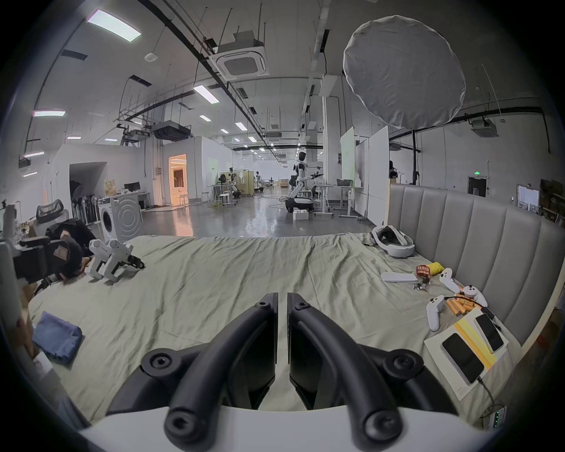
Compute the depth of the surface at <270, 125> in camera coordinates. I need it in meters.
=> 6.93
Length of the straight line joining the surface at <283, 134> and the surface at <321, 229>? I need it in meters.
=> 5.84
how far is the surface at <270, 125> from the surface at <149, 134> in real life
I need it in meters.
=> 5.53
The surface at <321, 229> — depth? I need it in meters.
=> 2.93
Calculate the distance from the surface at <286, 89> to the surface at <252, 238>. I need it in meters.
=> 6.70
Measured from the camera, is the surface at <286, 89> farther than the surface at <233, 169>? True or false?
=> False
In terms of distance to the camera, which is greater: the surface at <283, 134> or the surface at <252, 238>?
=> surface at <283, 134>
Does the surface at <149, 134> sit beyond the 10 m mark from the camera? True or false?
=> False
